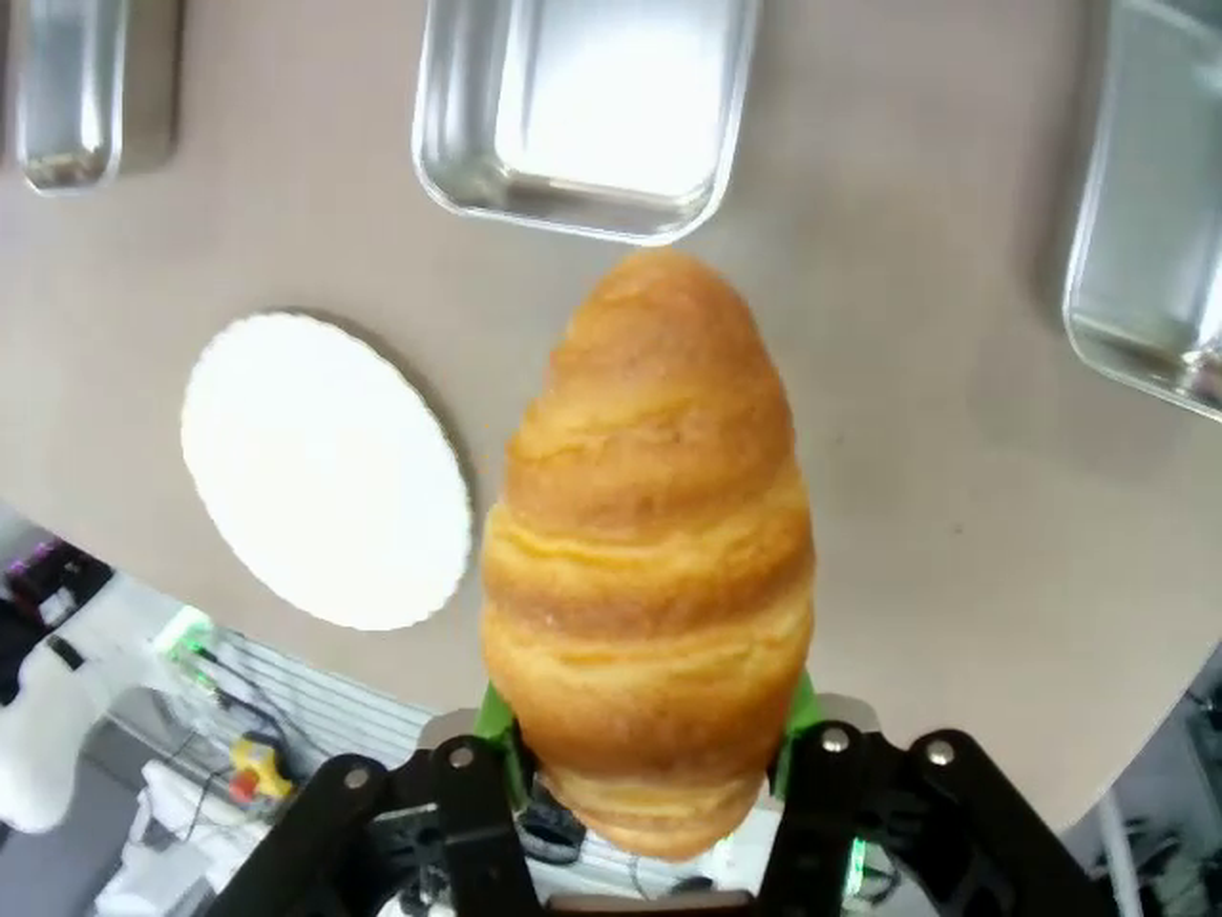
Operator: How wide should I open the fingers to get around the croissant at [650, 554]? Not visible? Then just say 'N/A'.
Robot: 5.3 cm
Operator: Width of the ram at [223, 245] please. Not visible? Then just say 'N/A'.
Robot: N/A
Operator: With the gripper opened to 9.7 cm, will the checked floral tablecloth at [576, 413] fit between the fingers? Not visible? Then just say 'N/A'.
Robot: N/A
